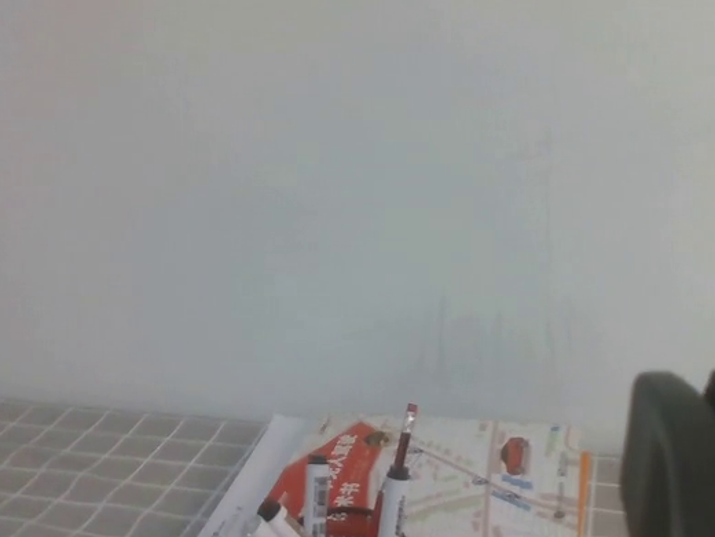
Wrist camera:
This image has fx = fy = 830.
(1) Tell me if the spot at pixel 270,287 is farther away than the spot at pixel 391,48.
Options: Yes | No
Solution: Yes
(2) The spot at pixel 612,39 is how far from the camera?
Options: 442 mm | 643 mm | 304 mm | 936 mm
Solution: 643 mm
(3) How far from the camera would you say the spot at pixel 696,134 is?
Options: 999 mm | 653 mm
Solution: 653 mm
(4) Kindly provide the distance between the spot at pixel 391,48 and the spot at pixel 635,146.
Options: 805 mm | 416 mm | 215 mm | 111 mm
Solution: 215 mm
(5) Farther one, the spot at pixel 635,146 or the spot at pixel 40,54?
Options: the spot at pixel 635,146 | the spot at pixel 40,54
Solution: the spot at pixel 40,54
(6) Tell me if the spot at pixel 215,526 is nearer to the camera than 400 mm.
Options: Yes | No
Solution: No
